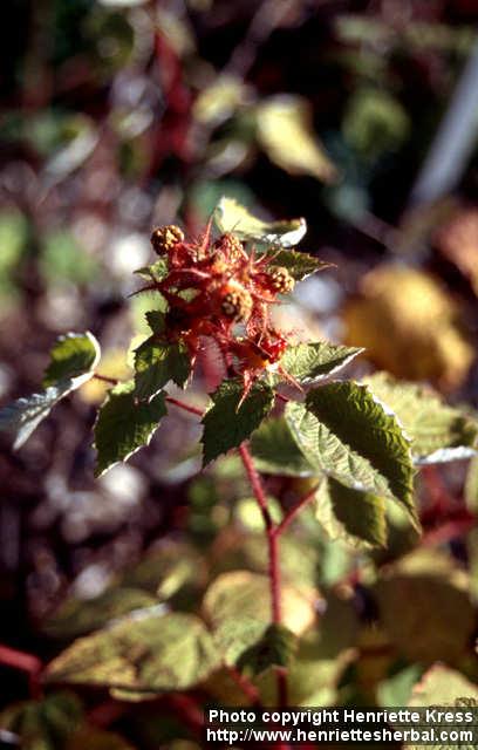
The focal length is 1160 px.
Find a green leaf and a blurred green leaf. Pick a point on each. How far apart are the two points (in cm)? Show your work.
Green leaf: at (141, 654), depth ≈ 49.6 cm
Blurred green leaf: at (257, 226), depth ≈ 42.2 cm
Gap in the image plane ≈ 18.0 cm
Depth gap = 49.6 - 42.2 = 7.4 cm
Distance = √(gap in the image plane² + depth gap²) = √(18.0² + 7.4²) = 19.5 cm
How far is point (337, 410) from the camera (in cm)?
38.4
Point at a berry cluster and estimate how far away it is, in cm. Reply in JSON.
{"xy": [223, 299], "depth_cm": 35.6}
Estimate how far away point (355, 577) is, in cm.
56.4
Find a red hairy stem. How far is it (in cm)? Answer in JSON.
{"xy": [272, 556], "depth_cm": 43.7}
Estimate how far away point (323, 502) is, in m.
0.436
